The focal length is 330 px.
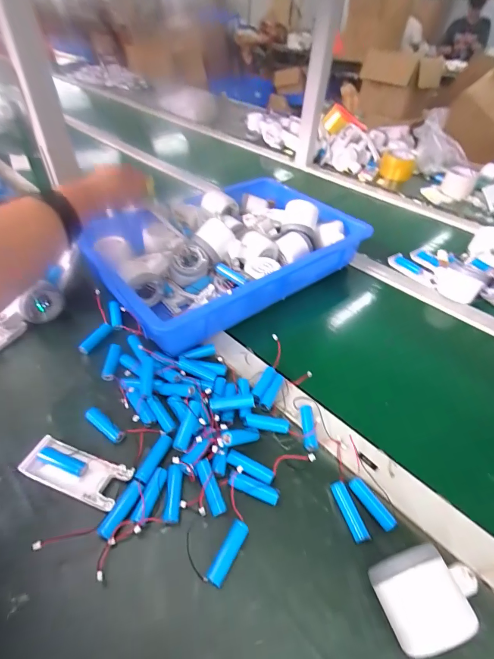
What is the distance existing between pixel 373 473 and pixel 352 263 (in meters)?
0.389

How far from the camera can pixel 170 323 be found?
15.04 inches

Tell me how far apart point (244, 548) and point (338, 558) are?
8.5 centimetres

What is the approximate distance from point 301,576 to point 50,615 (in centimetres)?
20.5

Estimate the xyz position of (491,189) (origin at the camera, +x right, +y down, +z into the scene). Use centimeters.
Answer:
(61.9, -35.3, 84.3)

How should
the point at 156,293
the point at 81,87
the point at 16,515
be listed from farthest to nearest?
1. the point at 81,87
2. the point at 156,293
3. the point at 16,515

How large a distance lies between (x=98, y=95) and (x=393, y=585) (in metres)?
2.266

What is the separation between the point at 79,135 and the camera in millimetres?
1158

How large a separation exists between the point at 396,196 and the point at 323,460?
0.762m

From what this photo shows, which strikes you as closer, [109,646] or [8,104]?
[109,646]

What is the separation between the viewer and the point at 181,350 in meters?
0.428

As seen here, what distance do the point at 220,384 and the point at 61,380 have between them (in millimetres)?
201

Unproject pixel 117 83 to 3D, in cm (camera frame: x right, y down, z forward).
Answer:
(-60.8, -115.1, 155.7)

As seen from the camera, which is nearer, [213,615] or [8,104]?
[213,615]

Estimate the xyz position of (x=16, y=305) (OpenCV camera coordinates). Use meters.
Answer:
(-0.317, -0.033, 0.457)

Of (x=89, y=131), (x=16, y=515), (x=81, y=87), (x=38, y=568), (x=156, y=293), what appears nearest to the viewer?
(x=38, y=568)

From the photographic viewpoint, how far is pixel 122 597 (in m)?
0.277

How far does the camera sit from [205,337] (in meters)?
0.446

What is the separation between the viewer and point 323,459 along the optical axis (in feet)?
1.172

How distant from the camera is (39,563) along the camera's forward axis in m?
0.282

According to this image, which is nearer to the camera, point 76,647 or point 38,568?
point 76,647

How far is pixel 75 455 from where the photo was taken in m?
0.343

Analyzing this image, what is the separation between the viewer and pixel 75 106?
1.893m
